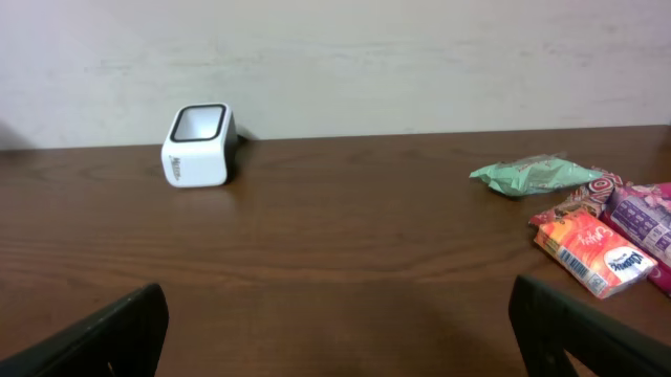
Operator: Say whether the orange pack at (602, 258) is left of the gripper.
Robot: Nope.
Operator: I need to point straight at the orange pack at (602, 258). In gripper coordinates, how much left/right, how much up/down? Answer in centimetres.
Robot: 23.2 cm to the right and 10.5 cm down.
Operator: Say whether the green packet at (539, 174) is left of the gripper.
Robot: Nope.
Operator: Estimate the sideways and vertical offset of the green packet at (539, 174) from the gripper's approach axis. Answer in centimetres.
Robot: 24.4 cm to the right and 8.2 cm down.
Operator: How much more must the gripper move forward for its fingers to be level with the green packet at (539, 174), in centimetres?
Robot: 30.2 cm.
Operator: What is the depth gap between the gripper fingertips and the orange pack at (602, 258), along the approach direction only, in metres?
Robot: 0.169 m.
